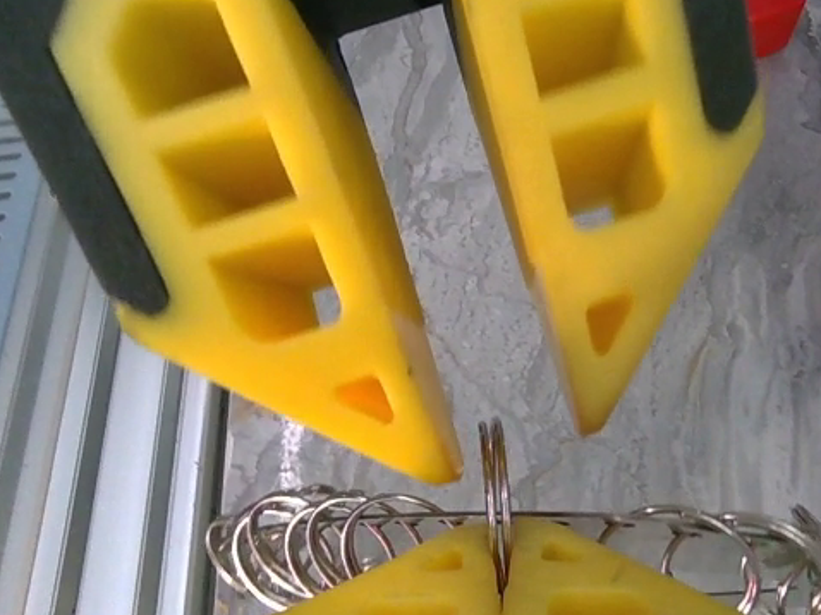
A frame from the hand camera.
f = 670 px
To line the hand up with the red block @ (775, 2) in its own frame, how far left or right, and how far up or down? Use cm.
12.3cm to the right / 6.7cm up
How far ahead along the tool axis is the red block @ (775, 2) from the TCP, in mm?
248mm
